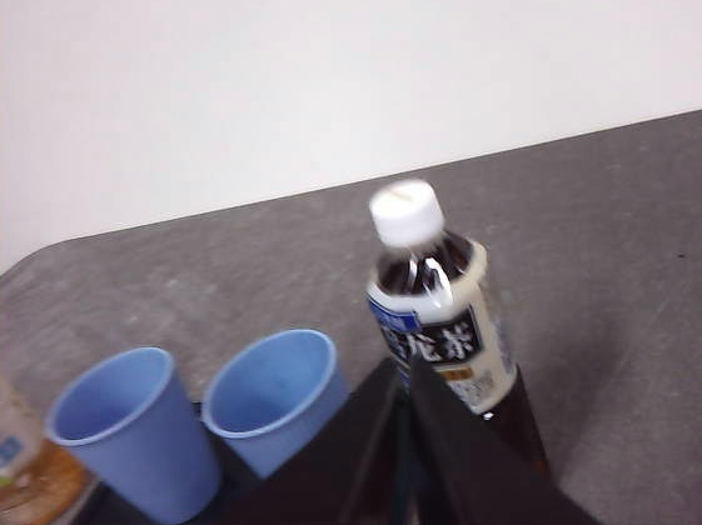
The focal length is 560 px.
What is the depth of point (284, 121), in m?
0.785
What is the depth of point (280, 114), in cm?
78.0
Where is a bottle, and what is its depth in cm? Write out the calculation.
Location: (431, 298)
Edge pixels: (392, 352), (498, 321)
Size in pixels = √((498 − 392)² + (352 − 321)²) = 110 px
Real size ≈ 5.3 cm
Distance = focal length × real size / size in pixels = 560 × 5.3 / 110 = 27.0 cm
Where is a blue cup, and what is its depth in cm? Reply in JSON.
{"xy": [124, 431], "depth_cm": 34.5}
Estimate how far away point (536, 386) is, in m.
0.411
